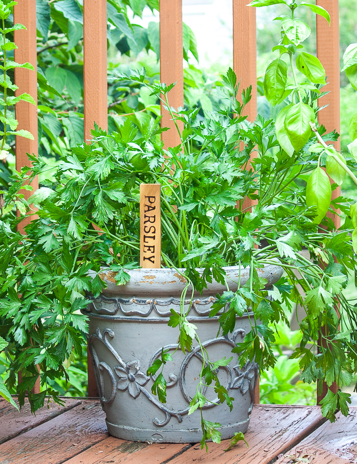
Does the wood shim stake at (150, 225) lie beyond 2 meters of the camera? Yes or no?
no
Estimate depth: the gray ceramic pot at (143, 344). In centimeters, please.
109.8 centimeters
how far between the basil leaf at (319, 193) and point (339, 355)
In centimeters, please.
25.8 centimeters
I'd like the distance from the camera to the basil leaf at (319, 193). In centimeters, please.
100.3 centimeters
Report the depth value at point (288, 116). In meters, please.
1.004 meters
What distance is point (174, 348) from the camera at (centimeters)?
108.7 centimeters
